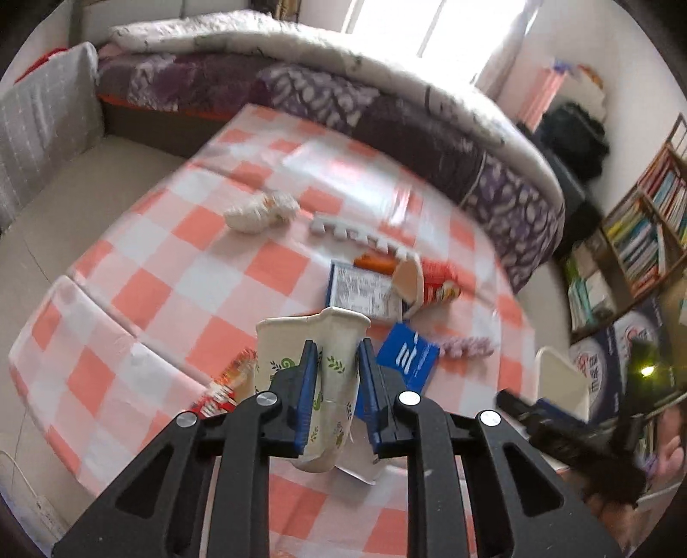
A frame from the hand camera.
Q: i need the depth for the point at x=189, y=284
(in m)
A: 0.250
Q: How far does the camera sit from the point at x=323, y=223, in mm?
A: 327
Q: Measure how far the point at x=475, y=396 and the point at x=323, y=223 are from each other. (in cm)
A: 28.8
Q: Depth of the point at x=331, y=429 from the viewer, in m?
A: 0.103
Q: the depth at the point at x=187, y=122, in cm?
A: 57.9
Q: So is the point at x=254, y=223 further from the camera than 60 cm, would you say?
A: no
